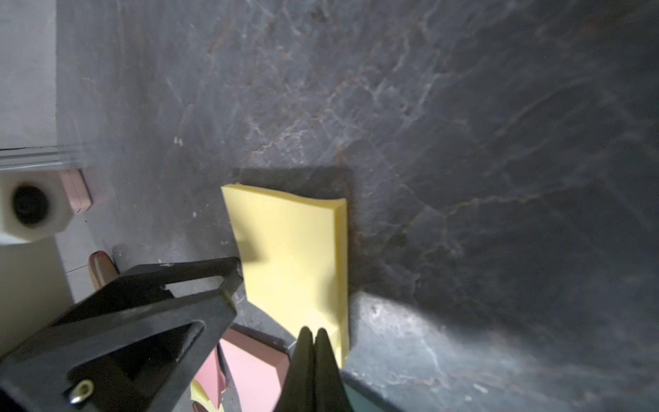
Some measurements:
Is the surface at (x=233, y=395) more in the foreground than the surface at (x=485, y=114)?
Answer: no
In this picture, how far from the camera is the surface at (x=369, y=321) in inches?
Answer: approx. 4.2 inches
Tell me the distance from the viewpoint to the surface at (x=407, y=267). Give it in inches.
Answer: approx. 3.5 inches
